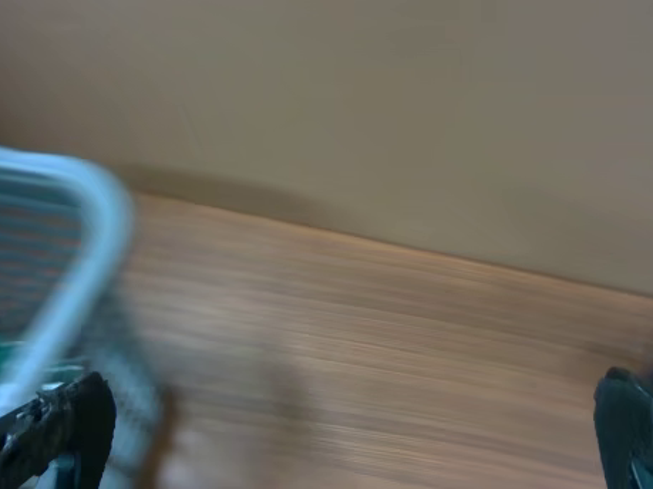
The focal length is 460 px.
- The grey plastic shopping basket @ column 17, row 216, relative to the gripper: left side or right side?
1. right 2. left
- 2
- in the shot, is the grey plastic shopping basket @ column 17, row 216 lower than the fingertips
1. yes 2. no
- 2
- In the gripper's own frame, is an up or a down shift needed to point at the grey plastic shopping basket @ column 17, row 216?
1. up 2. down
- 2
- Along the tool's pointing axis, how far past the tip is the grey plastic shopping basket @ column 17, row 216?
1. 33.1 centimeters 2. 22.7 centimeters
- 2
